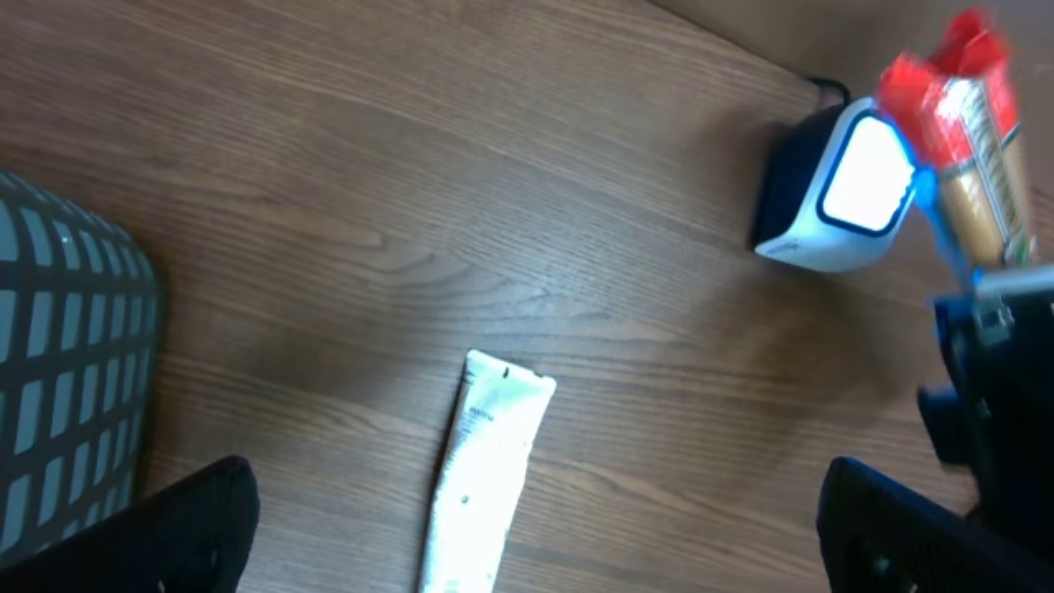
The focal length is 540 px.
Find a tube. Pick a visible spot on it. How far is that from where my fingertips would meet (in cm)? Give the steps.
Where the fingertips would meet: at (525, 488), depth ≈ 9.5 cm
Tube: at (506, 394), depth ≈ 39.2 cm
Ahead = object depth - fingertip depth = 39.2 - 9.5 = 29.7 cm
Right of the fingertips ≈ -1.7 cm
Down from the fingertips ≈ 3.6 cm
Straight-line distance = sqrt(ahead^2 + right^2 + down^2) = sqrt(29.7^2 + (-1.7)^2 + 3.6^2) = 30.0 cm
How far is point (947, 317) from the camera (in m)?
0.290
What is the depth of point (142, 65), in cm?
35.2
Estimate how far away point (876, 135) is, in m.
0.383
